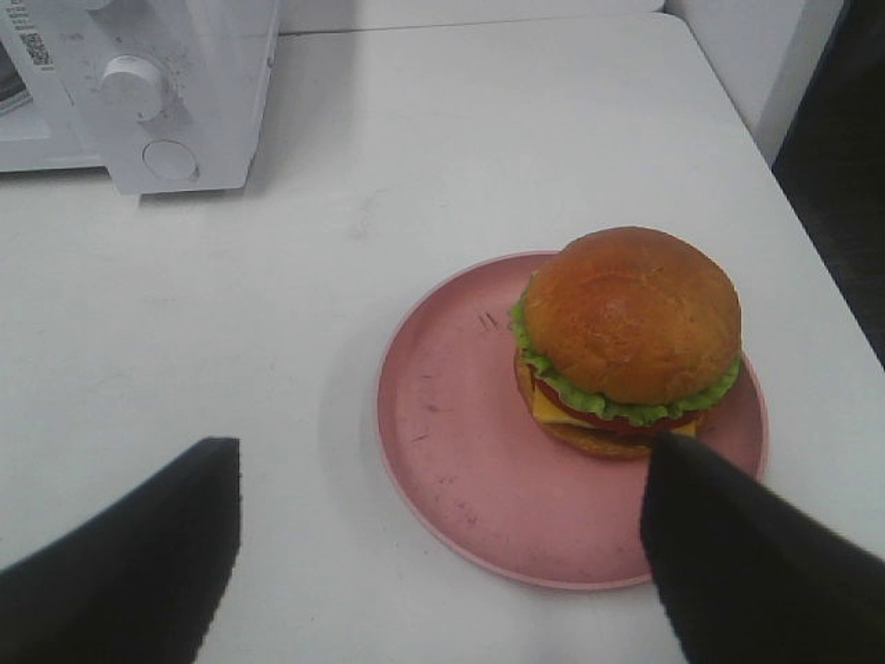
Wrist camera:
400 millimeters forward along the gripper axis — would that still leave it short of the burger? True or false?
False.
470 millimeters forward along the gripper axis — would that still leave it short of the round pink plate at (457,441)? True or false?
False.
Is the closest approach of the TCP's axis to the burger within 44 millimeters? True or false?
False.
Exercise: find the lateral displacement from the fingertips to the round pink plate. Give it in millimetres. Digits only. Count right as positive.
13
